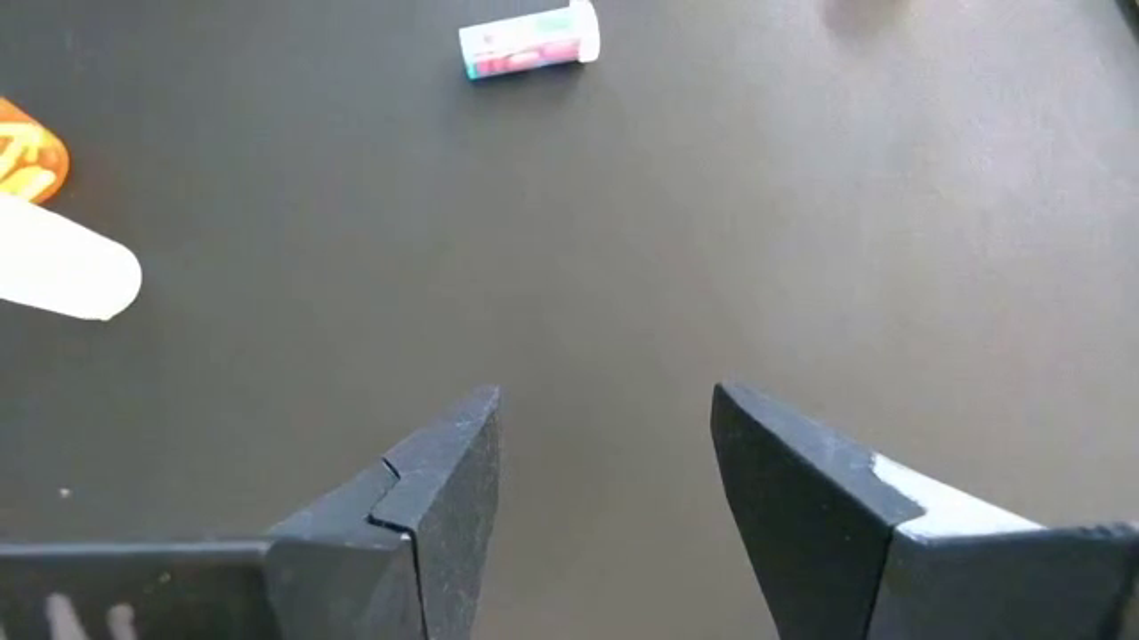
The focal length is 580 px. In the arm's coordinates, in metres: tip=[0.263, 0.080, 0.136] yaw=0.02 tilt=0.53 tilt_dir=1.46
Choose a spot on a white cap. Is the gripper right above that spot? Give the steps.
White cap: pixel (68, 269)
Going straight down, the gripper lands at: (564, 415)
Error right in the picture ≈ -0.181 m
Error up in the picture ≈ 0.051 m
Picture right, in the arm's axes = (cos(yaw), sin(yaw)) = (cos(0.02), sin(0.02)) = (1.000, 0.020)
Picture up, in the arm's axes = (-sin(yaw), cos(yaw)) = (-0.020, 1.000)
Move = error right × picture right + error up × picture up = -0.181 × (1.000, 0.020) + 0.051 × (-0.020, 1.000) = (-0.182, 0.047) m
Target = tip + move = (0.263, 0.080) + (-0.182, 0.047) = (0.081, 0.127) m
Length of the move = √((-0.182)² + 0.047²) = 0.188 m
Lined up (within 0.02 m)? 0.188 ≥ 0.02, so no
